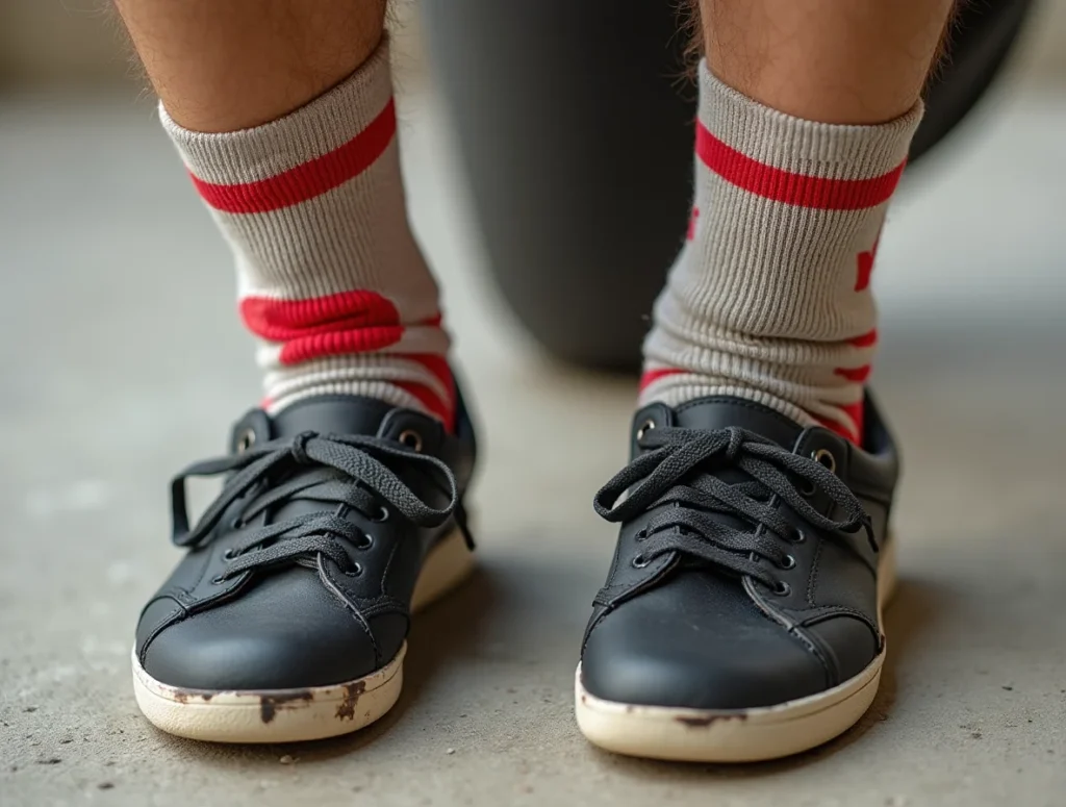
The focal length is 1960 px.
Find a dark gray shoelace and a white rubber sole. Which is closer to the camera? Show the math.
Dark gray shoelace: at (318, 485), depth ≈ 75.8 cm
White rubber sole: at (297, 703), depth ≈ 68.7 cm
Depths: 68.7 < 75.8
Closer to the camera: white rubber sole
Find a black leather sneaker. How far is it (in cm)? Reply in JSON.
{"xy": [739, 585], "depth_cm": 71.0}
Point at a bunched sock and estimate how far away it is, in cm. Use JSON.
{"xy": [326, 249], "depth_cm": 77.5}
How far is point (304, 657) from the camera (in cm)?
69.1
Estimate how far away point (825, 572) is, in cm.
72.7
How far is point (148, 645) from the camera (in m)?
0.713
